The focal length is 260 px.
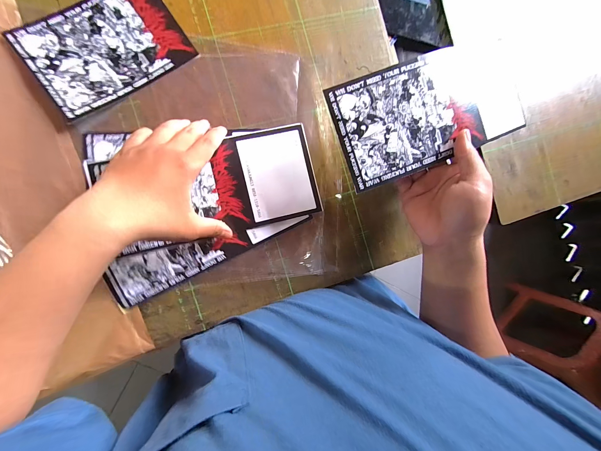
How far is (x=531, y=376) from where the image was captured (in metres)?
0.232

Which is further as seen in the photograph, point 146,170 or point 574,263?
point 574,263

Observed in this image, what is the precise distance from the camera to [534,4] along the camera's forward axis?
0.543 meters

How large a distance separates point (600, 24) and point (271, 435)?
0.811 meters

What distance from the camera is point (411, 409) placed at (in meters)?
0.147

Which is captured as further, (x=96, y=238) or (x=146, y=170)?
(x=146, y=170)

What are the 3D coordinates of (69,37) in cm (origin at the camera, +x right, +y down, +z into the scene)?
(-23.4, -19.0, 26.1)

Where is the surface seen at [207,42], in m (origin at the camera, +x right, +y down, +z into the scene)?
(-0.102, -0.202, 0.283)

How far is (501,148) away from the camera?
339mm

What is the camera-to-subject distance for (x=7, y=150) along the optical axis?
0.804ft

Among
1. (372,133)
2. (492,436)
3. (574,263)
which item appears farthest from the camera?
(574,263)

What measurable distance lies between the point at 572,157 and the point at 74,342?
67.3 centimetres

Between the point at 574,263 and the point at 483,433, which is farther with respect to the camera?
the point at 574,263

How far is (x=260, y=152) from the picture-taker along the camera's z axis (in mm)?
289

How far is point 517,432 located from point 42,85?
457 mm

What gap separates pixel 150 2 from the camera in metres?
0.272

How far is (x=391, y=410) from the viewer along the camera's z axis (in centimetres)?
14.7

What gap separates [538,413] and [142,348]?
0.331 metres

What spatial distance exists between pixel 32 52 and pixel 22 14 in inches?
1.79

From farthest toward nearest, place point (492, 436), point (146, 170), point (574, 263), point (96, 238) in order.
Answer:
1. point (574, 263)
2. point (146, 170)
3. point (96, 238)
4. point (492, 436)

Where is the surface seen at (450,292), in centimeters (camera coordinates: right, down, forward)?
(15.3, 6.9, 26.3)

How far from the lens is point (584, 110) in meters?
0.371

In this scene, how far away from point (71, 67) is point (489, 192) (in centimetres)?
41.6
